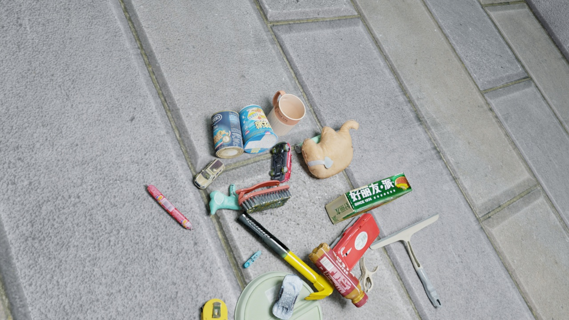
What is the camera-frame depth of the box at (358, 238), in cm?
112.1
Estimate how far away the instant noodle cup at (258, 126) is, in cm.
112.7
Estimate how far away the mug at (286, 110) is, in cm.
117.7
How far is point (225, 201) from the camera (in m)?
1.019
